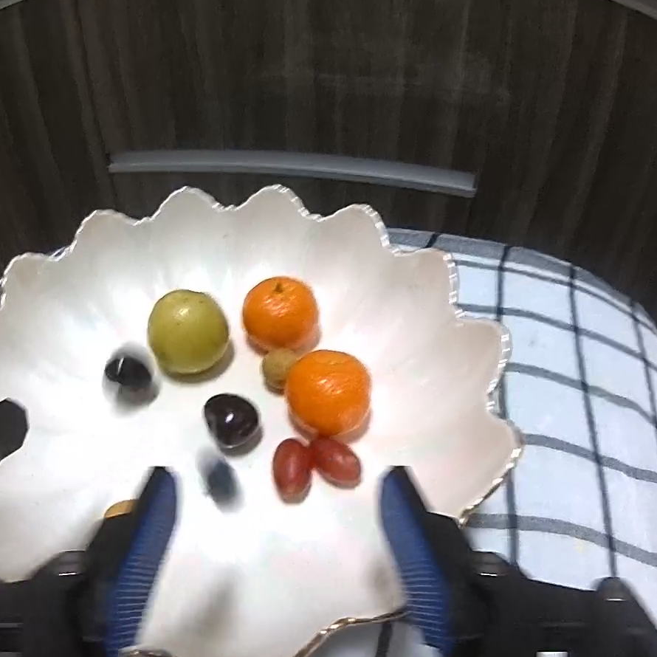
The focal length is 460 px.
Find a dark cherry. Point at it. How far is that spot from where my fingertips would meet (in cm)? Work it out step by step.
Where the fingertips would meet: pixel (281, 478), depth: about 12.9 cm
Dark cherry: pixel (232, 418), depth: about 21.9 cm
Forward = object depth - fingertip depth = 21.9 - 12.9 = 9.0 cm
Right of the fingertips: about -2.3 cm
Down from the fingertips: about -0.5 cm
Straight-line distance = sqrt(forward^2 + right^2 + down^2) = sqrt(9.0^2 + (-2.3)^2 + (-0.5)^2) = 9.3 cm
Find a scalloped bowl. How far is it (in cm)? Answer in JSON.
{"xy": [257, 579], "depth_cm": 18.1}
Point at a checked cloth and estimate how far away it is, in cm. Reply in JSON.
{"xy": [626, 485], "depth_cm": 19.7}
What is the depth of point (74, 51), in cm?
54.3
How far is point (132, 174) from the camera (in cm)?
70.1
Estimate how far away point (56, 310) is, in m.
0.26
